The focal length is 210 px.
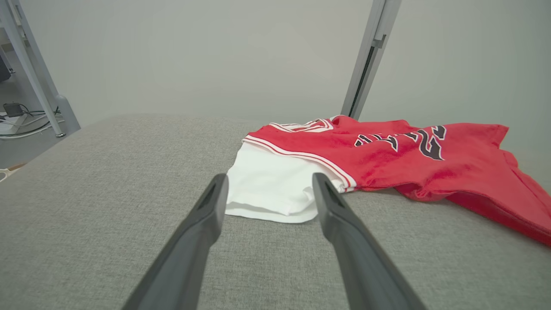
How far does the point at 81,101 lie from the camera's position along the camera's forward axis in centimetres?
67.6

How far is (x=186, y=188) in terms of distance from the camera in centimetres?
21.9

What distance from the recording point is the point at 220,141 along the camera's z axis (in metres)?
0.300

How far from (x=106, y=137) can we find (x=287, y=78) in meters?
0.482

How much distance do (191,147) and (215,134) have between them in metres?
0.045

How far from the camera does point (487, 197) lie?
0.205m

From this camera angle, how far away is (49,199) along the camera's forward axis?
20.1 cm

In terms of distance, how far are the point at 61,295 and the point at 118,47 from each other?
0.684m

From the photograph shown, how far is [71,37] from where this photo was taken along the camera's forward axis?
21.95 inches

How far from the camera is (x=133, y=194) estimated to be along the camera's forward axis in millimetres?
209

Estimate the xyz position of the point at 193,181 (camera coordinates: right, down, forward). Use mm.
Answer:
(-89, 17, 228)

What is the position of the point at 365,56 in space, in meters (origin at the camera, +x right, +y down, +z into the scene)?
(0.254, -0.311, 0.588)

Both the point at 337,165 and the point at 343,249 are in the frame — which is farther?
the point at 337,165

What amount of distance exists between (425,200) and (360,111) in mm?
513

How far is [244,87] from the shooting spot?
2.106 feet

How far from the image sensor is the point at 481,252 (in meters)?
0.188

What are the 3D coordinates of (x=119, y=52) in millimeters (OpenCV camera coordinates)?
(-447, -327, 585)

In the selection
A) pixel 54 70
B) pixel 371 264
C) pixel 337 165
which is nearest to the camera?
pixel 371 264

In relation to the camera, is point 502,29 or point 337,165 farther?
point 502,29

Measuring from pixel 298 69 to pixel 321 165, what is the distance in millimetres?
467

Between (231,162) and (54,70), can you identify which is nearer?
(231,162)

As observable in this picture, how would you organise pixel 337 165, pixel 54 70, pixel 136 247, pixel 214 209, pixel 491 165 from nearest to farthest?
1. pixel 214 209
2. pixel 136 247
3. pixel 337 165
4. pixel 491 165
5. pixel 54 70

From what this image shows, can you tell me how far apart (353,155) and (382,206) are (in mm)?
66
